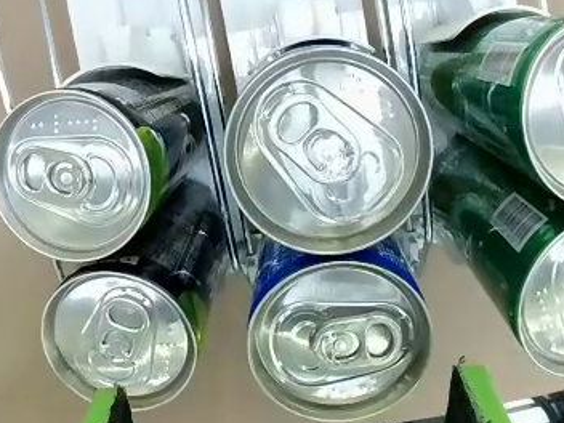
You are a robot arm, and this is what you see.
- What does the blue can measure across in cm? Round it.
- approximately 5 cm
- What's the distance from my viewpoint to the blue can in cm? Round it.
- approximately 15 cm
